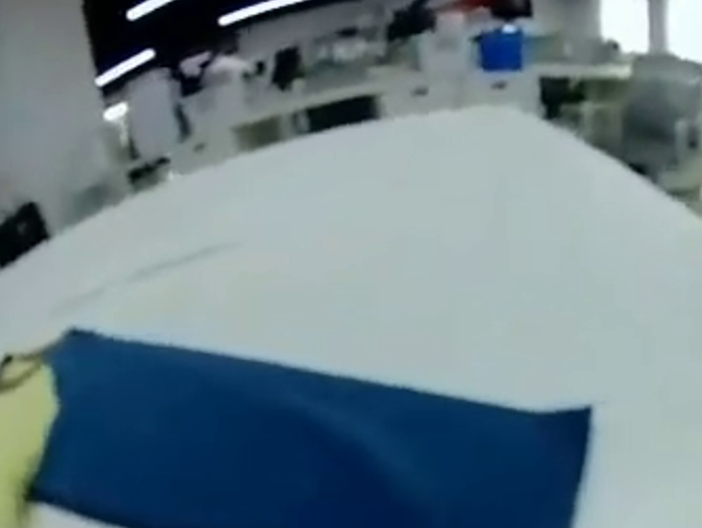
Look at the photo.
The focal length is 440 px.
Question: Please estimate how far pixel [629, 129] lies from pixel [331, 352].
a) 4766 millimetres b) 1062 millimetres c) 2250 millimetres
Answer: c

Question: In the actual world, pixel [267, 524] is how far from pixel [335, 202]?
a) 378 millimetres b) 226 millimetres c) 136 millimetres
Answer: a

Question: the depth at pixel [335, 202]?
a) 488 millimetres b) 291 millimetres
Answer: a

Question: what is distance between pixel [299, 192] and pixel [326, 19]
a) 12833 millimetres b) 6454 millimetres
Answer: b

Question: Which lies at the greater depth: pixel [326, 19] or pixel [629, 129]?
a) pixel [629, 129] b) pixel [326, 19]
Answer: b

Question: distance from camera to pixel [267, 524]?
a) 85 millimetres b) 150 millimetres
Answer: b

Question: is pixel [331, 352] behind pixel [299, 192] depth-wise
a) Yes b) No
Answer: b

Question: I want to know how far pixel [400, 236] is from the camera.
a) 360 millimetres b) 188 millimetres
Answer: a

